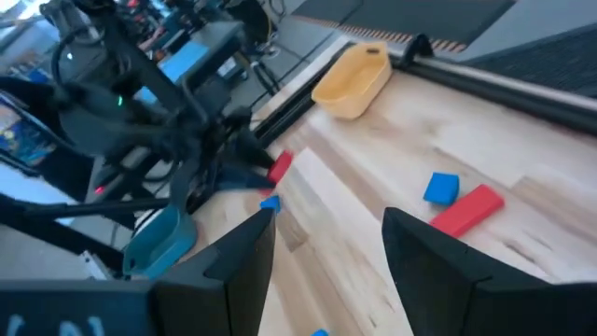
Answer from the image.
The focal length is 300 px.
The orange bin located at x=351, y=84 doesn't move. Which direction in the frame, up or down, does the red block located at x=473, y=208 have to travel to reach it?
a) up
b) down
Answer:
a) up
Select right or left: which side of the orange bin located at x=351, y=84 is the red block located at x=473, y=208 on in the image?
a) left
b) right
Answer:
b) right
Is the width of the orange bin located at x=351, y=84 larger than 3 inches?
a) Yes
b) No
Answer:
a) Yes
